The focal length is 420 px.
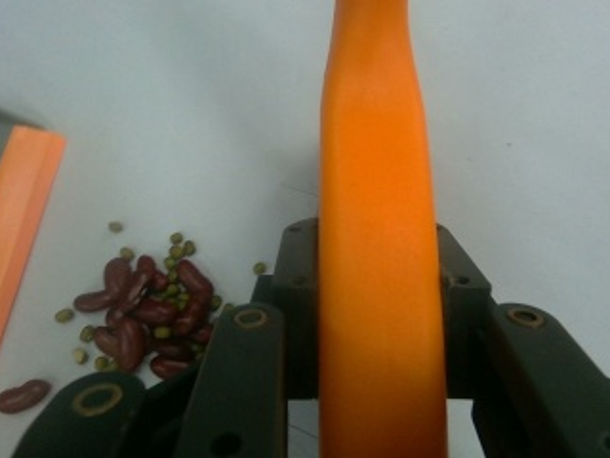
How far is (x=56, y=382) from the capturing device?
13.8 cm

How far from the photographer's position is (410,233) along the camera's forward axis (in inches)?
3.05

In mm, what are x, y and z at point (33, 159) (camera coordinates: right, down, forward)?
(-99, -25, 155)

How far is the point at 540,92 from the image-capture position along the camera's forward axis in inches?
6.62

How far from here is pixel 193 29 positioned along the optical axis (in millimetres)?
175

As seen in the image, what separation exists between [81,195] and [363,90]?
0.12 m

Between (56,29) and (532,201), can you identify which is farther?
(56,29)

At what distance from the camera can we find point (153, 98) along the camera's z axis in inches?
6.56

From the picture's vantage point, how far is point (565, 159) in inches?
6.27

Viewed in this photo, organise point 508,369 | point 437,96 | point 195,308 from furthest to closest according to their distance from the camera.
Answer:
point 437,96, point 195,308, point 508,369

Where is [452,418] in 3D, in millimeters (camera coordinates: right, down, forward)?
(48, 62, 132)

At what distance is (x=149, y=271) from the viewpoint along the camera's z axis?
142 mm

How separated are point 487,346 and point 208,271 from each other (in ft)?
0.33

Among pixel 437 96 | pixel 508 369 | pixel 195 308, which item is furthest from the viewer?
pixel 437 96

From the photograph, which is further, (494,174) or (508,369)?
(494,174)

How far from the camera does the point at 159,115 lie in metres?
0.16

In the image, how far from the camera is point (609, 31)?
0.580 ft

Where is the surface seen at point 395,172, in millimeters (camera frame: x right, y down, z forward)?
(18, -11, 81)

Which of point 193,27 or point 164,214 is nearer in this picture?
point 164,214

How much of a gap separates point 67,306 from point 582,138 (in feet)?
0.67

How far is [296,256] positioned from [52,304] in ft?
0.34

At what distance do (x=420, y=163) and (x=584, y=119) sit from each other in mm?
127

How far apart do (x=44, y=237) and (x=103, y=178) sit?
2.9cm
